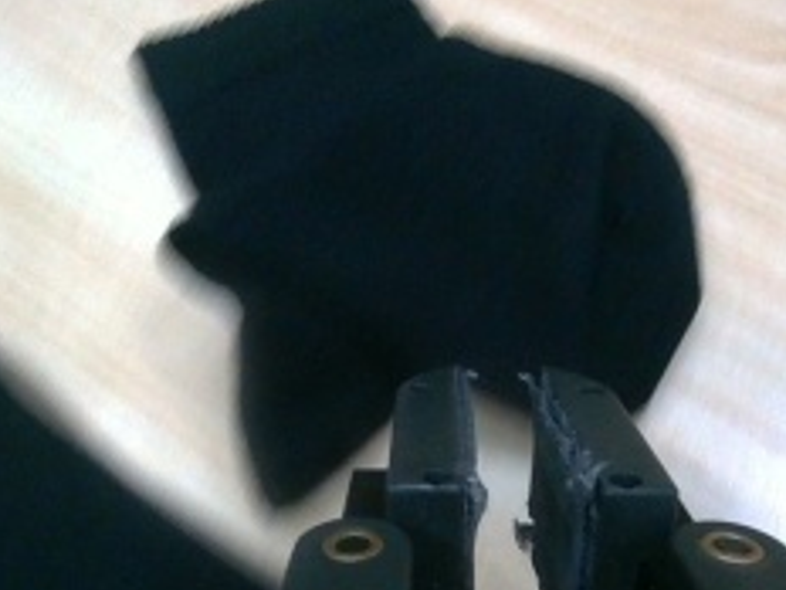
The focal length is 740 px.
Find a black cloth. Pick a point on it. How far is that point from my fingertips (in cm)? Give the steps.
Where the fingertips would meet: at (484, 442), depth ~ 11.2 cm
Black cloth: at (438, 222), depth ~ 16.9 cm
Forward = object depth - fingertip depth = 16.9 - 11.2 = 5.7 cm
Right of the fingertips ~ -0.6 cm
Down from the fingertips ~ -4.7 cm
Distance = sqrt(forward**2 + right**2 + down**2) = sqrt(5.7**2 + (-0.6)**2 + (-4.7)**2) = 7.4 cm
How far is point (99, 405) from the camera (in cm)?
15.7
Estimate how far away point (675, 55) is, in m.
0.184
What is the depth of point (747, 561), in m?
0.067
